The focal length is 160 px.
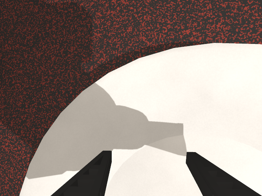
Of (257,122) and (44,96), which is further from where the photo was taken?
(44,96)

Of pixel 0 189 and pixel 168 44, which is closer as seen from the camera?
pixel 168 44

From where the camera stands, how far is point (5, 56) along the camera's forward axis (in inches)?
6.09

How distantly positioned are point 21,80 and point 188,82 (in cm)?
14.3

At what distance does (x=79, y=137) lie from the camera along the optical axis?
10.8 cm

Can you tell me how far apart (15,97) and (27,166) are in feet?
0.205

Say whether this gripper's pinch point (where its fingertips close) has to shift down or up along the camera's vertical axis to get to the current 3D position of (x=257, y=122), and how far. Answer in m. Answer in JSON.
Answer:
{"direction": "up", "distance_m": 0.021}

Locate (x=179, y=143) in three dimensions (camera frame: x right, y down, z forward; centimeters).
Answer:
(3.1, 2.9, 10.4)

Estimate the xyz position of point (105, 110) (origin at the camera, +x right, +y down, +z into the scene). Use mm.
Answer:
(-17, 8, 105)

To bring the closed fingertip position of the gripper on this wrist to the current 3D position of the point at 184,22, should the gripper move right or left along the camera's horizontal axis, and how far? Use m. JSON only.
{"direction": "right", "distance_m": 0.027}

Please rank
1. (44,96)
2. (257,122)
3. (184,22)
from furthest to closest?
(44,96)
(184,22)
(257,122)

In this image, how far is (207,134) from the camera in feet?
0.328

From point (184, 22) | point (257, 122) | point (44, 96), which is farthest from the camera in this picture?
point (44, 96)

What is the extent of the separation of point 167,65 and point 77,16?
0.312ft

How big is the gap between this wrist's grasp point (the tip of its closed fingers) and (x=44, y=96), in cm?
10.1

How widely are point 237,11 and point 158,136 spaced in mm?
97

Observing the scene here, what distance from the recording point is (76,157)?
4.34 inches

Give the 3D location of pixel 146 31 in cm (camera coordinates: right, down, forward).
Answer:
(1.2, -5.0, 12.1)

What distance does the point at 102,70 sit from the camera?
12.7cm

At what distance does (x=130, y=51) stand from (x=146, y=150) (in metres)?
0.073

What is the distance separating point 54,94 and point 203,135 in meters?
0.118

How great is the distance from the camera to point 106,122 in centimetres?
10.7

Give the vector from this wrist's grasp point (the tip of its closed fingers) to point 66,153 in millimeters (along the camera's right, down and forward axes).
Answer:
(-54, 3, 13)

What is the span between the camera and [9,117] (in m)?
0.146

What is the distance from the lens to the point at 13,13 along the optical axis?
158 millimetres

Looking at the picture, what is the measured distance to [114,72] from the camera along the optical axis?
9.9 centimetres
